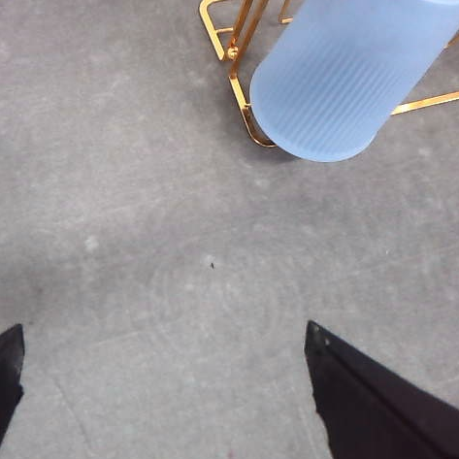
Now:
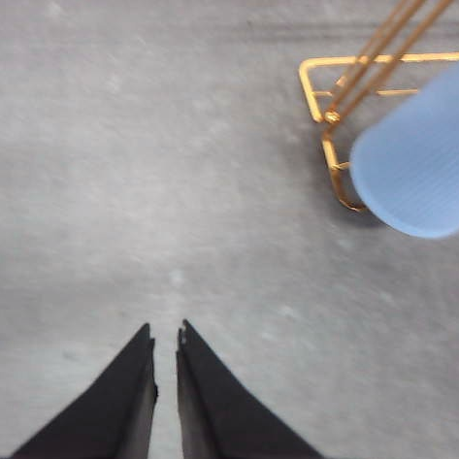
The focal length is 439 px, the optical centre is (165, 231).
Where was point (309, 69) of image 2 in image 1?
[210, 6]
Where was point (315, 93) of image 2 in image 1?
[219, 31]
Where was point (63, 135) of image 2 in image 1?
out of view
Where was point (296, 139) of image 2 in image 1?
[203, 82]
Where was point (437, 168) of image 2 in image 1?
[322, 89]
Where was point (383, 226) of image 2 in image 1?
[297, 159]
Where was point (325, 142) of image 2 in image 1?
[233, 80]
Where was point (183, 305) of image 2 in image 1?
[102, 270]
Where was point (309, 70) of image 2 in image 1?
[210, 7]
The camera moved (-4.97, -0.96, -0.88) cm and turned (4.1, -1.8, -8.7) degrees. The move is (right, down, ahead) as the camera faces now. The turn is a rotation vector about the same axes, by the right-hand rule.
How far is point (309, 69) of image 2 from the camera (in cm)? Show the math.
In image 1: (210, 6)
Lens distortion: small
Corrected for the turn = (210, 6) rotated by (-4.1, 1.8, 8.7) degrees = (253, 53)
Shift in x = 253 - 309 = -56 px
Pixels from centre = 253 - 165 = 88 px
Depth = (focal length * move right - pixels from centre * move ahead) / shift = (439 * (-4.97) - 88 * (-0.88)) / (-56) = (-2181.83 - (-77.44)) / (-56) = -2104.39 / (-56) = 37.6 cm
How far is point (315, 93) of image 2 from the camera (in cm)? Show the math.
In image 1: (219, 31)
Lens distortion: small
Corrected for the turn = (219, 31) rotated by (-4.1, 1.8, 8.7) degrees = (258, 78)
Shift in x = 258 - 315 = -57 px
Pixels from centre = 258 - 165 = 93 px
Depth = (focal length * move right - pixels from centre * move ahead) / shift = (439 * (-4.97) - 93 * (-0.88)) / (-57) = (-2181.83 - (-81.84)) / (-57) = -2099.99 / (-57) = 36.8 cm
